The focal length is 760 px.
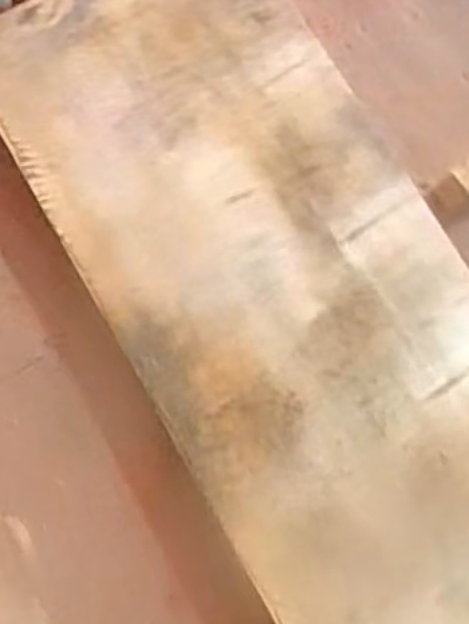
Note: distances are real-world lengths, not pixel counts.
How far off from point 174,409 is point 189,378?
0.064 feet

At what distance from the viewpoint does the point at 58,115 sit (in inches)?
17.60

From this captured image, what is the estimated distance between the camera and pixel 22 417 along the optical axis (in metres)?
0.452

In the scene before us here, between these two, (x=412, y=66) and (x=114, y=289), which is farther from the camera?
(x=412, y=66)

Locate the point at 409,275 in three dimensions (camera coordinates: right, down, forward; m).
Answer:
(0.099, -0.022, 0.456)

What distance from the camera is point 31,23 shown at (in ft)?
1.490

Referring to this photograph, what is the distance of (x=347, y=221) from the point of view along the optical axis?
45.6 centimetres

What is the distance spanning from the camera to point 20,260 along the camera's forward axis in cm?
46.4

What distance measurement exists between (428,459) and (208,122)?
0.232m

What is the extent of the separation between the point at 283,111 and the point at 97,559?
28.7 cm

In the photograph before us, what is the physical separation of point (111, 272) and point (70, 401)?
0.084 meters

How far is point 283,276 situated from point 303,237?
2.7 centimetres

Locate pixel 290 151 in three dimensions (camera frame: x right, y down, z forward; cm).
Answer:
(3.2, -9.6, 45.7)

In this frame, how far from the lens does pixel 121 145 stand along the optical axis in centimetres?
45.0

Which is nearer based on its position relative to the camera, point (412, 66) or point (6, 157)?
point (6, 157)

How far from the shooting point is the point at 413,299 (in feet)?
1.491

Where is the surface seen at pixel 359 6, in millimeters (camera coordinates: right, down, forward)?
(84, -209, 523)

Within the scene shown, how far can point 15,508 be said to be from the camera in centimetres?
44.1

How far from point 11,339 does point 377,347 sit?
0.218 m

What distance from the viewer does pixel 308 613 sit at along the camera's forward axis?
0.424 m
